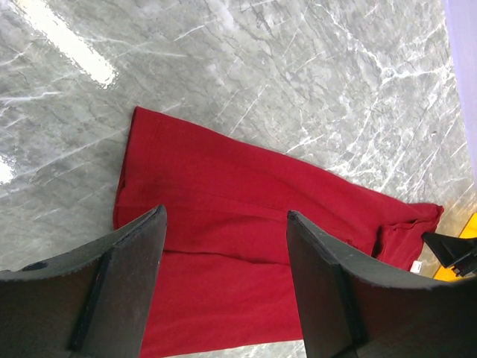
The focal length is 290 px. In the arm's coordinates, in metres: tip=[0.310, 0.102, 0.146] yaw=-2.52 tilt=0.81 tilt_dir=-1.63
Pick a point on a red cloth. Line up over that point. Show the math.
Red cloth: pixel (224, 294)
Where the gripper would land: (148, 164)
Gap right in the picture ~ 0.079 m
Gap up in the picture ~ -0.171 m
Picture right, in the arm's axes = (cos(yaw), sin(yaw)) = (cos(-2.52), sin(-2.52)) = (-0.813, -0.582)
Picture up, in the arm's axes = (-sin(yaw), cos(yaw)) = (0.582, -0.813)
Move = gap right * picture right + gap up * picture up = 0.079 * (-0.813, -0.582) + (-0.171) * (0.582, -0.813) = (-0.164, 0.093) m
Goal = tip + move = (0.310, 0.102) + (-0.164, 0.093) = (0.146, 0.195) m
Length of the move = sqrt((-0.164)**2 + 0.093**2) = 0.189 m
Lined up already (within 0.02 m)? 0.189 >= 0.02, so no
